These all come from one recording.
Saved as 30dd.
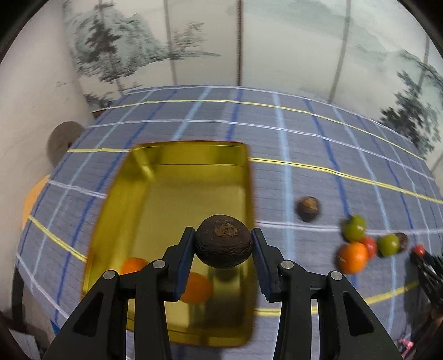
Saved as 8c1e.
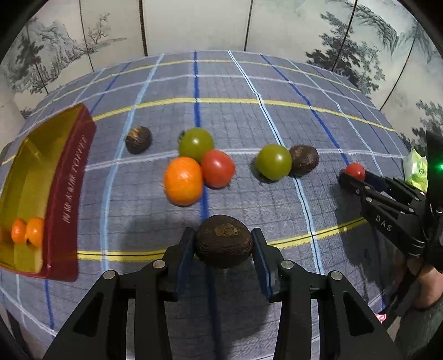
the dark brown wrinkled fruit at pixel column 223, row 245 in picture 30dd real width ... 3.7 cm
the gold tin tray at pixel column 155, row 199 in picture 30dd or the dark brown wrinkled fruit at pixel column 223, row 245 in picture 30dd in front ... The dark brown wrinkled fruit
